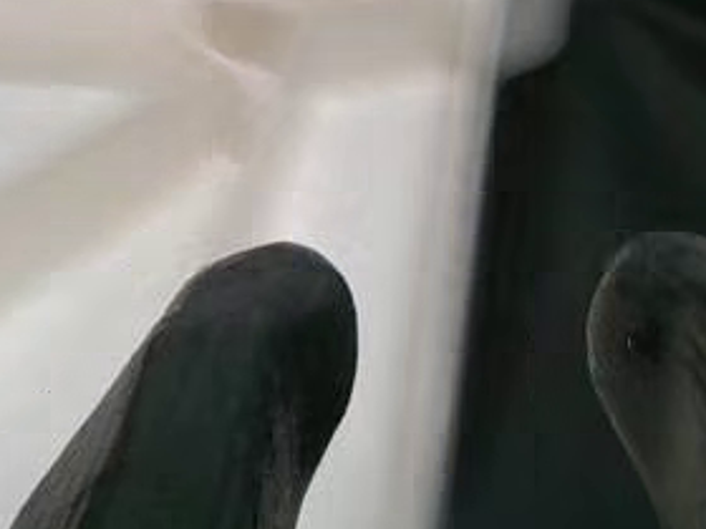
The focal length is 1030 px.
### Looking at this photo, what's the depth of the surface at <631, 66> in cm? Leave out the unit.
28.0

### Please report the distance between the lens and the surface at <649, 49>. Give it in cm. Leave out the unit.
28.6

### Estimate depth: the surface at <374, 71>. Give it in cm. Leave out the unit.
27.4

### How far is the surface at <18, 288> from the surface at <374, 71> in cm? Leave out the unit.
11.0

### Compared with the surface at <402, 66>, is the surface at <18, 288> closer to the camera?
yep

